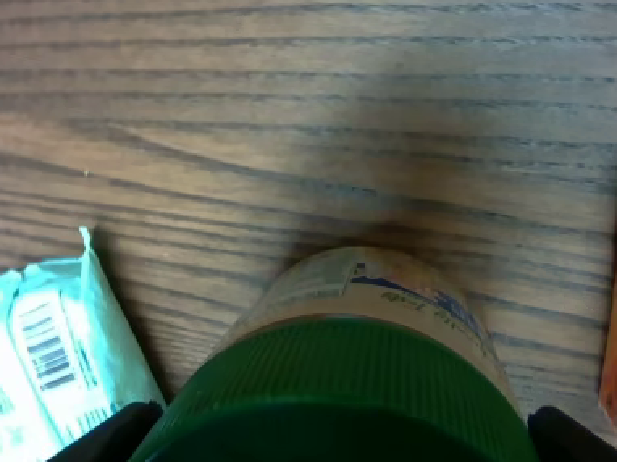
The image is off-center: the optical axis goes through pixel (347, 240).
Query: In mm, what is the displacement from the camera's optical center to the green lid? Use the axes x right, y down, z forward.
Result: (-1, 22, 61)
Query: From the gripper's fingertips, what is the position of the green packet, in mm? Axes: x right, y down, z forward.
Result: (-94, 2, 54)
